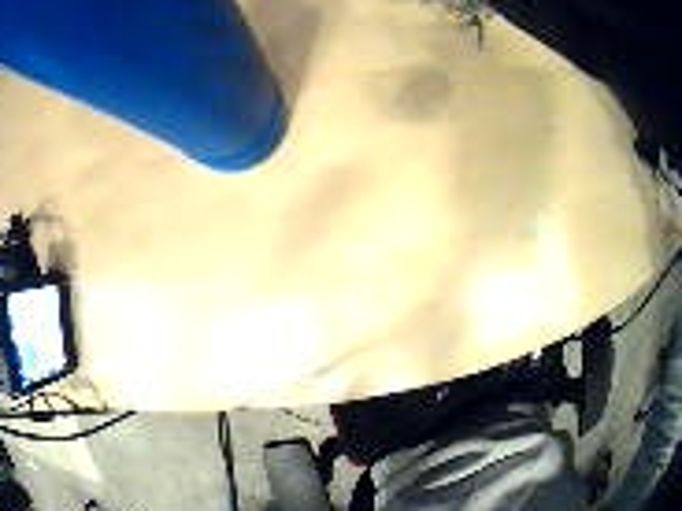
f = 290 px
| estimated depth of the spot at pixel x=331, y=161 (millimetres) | 252 |
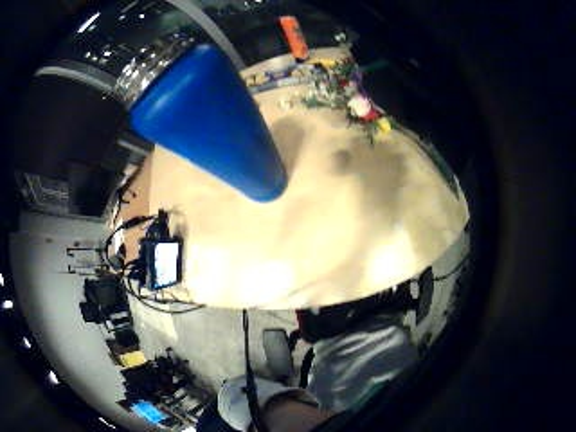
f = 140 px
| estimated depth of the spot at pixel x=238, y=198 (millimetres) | 348 |
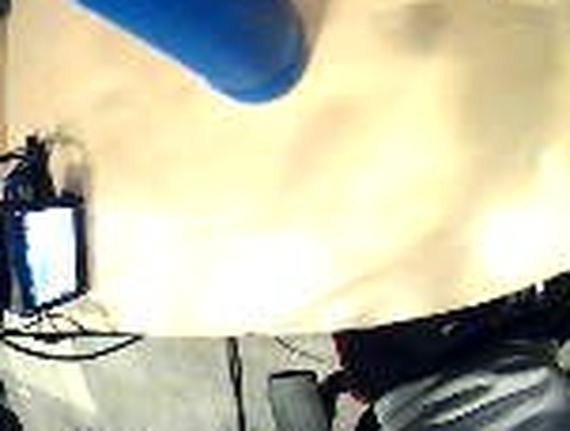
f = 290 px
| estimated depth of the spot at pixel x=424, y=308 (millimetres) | 281 |
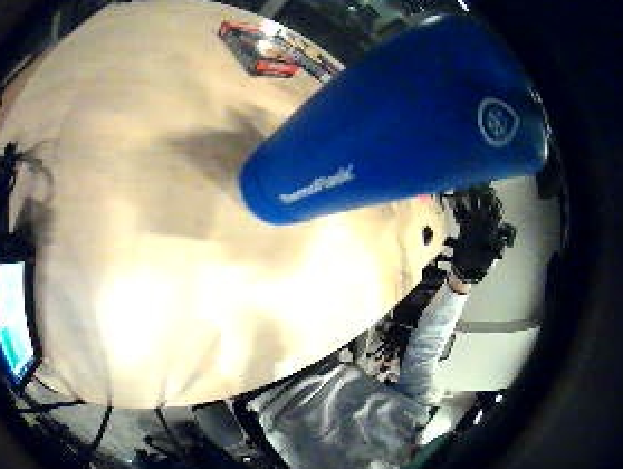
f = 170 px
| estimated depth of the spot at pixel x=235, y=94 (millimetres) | 175 |
